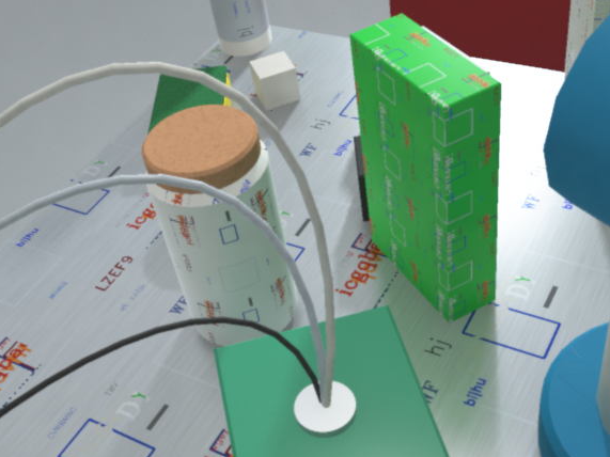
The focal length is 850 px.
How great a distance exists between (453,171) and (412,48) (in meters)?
0.073

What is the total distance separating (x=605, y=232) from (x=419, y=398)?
24.4 centimetres

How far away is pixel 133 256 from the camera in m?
0.628

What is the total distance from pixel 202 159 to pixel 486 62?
37.7 cm

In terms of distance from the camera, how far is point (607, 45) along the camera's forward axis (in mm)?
318

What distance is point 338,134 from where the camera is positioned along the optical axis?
70.5 cm

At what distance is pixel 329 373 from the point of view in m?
0.387

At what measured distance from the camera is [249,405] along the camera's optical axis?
415 mm

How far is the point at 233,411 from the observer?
0.413 meters

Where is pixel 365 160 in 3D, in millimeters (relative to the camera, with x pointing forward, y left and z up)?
(554, -39, 44)

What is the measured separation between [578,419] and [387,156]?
186 mm

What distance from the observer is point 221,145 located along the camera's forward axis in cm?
46.6

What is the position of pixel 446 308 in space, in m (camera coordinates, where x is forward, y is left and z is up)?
(0.535, -0.088, -0.050)

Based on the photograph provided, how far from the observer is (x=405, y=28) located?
0.492m

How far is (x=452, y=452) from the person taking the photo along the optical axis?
47.3cm

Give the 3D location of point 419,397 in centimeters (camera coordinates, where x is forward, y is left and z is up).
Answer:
(40.5, -5.4, -8.1)
